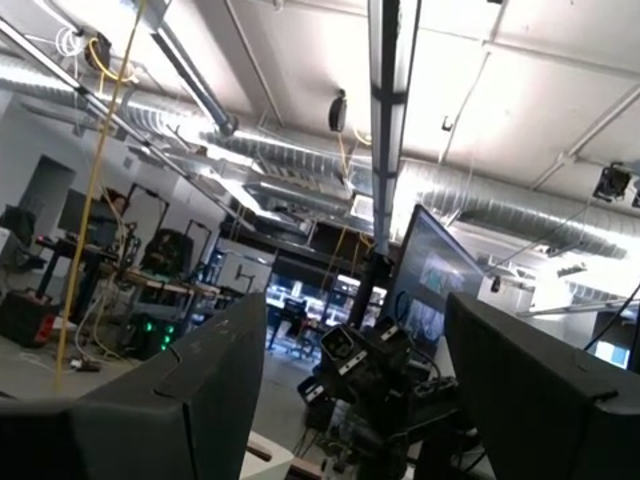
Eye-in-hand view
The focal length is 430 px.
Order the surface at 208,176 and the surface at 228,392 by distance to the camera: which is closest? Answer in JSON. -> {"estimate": "surface at 228,392"}
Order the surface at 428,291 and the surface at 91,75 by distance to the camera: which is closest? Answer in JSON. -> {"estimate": "surface at 428,291"}
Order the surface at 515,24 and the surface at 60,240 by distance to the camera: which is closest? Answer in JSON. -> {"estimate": "surface at 515,24"}
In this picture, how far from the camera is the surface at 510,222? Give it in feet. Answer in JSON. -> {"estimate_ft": 13.6}
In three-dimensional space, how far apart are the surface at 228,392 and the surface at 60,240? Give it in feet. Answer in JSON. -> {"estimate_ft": 14.4}
